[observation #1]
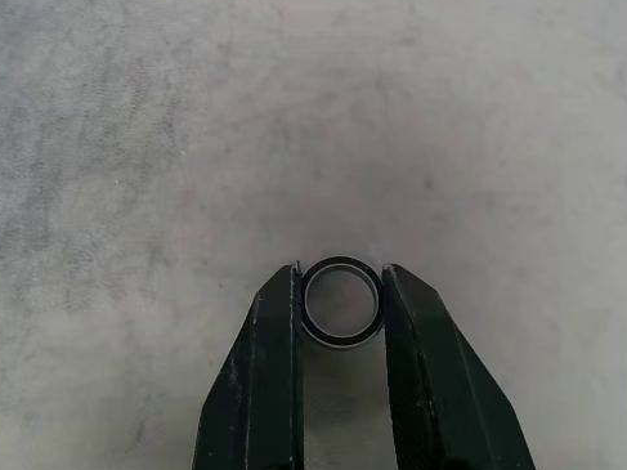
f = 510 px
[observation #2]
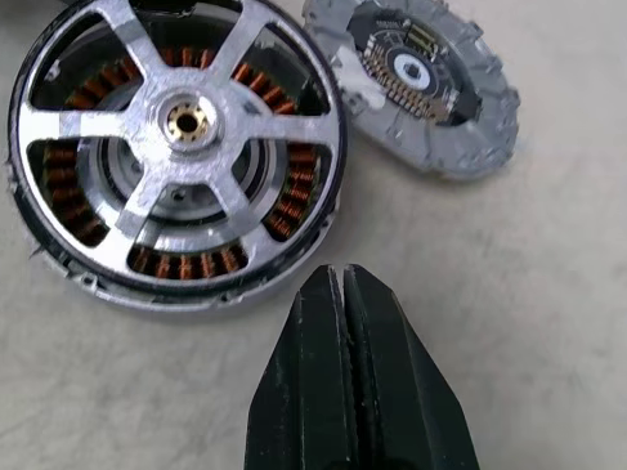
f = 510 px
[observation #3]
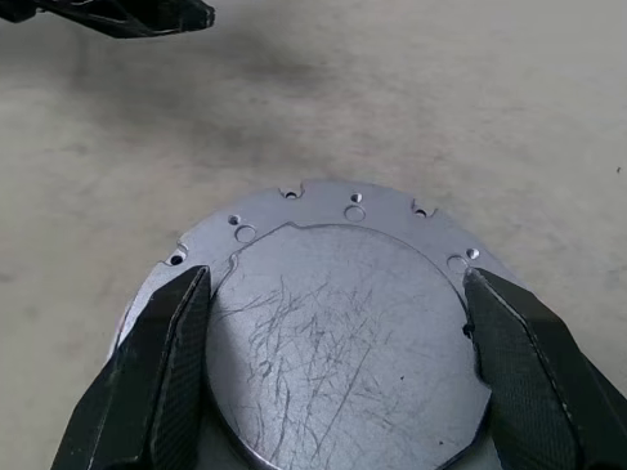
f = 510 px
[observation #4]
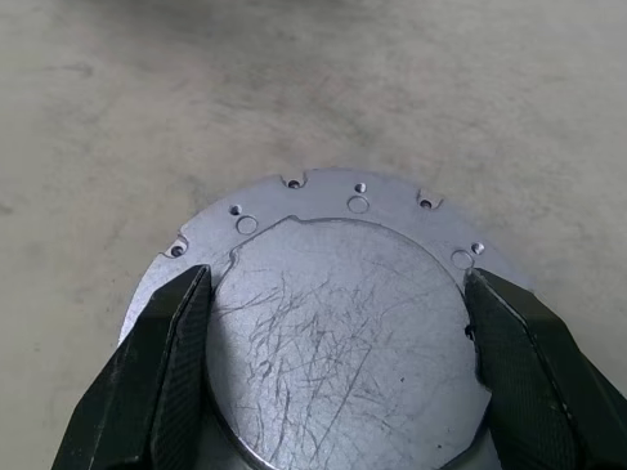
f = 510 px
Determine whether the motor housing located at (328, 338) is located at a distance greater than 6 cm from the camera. Yes
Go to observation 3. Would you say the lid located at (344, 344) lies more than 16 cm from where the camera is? No
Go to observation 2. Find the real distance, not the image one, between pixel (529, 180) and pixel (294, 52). Roughly 10.2 cm
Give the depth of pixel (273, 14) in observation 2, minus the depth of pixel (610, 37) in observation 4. -5.2 cm
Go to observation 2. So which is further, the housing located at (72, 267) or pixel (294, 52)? Pixel (294, 52)
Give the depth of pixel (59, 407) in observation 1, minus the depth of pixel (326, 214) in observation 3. -2.1 cm
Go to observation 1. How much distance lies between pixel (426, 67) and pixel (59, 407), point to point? Roughly 11.4 cm
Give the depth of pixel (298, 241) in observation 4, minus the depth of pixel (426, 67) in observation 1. -2.1 cm
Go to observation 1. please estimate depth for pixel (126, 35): Roughly 11.2 cm
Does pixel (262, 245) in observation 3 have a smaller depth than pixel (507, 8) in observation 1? Yes
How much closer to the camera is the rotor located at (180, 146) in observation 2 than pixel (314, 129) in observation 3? 6.0 cm
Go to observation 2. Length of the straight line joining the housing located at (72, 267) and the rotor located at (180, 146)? Roughly 3.8 cm
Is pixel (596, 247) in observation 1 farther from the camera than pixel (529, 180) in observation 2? No
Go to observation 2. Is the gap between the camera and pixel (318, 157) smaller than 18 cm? Yes
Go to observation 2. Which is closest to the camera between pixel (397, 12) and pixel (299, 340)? Pixel (299, 340)
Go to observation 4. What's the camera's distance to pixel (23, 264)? Roughly 12.3 cm
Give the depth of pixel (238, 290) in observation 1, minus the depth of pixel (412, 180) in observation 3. -5.6 cm
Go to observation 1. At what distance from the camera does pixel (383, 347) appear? Roughly 10.3 cm
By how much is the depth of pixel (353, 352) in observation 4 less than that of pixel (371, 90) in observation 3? 9.7 cm
